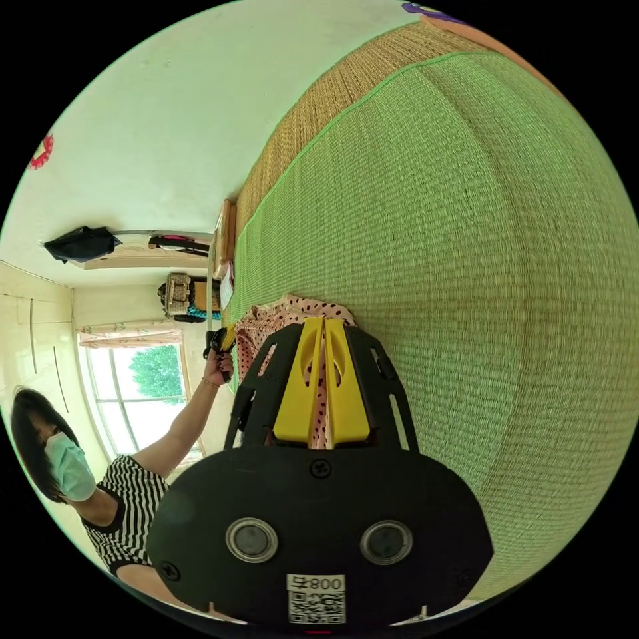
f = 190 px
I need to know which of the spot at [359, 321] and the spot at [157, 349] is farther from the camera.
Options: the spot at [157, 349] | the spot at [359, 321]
the spot at [157, 349]
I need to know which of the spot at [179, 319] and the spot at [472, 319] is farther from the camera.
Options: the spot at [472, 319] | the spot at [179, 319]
the spot at [179, 319]
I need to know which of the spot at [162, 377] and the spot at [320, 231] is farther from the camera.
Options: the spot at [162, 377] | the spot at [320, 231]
the spot at [162, 377]
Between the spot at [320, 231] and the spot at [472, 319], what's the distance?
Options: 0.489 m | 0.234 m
0.234 m
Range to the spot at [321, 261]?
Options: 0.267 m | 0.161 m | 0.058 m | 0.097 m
0.267 m
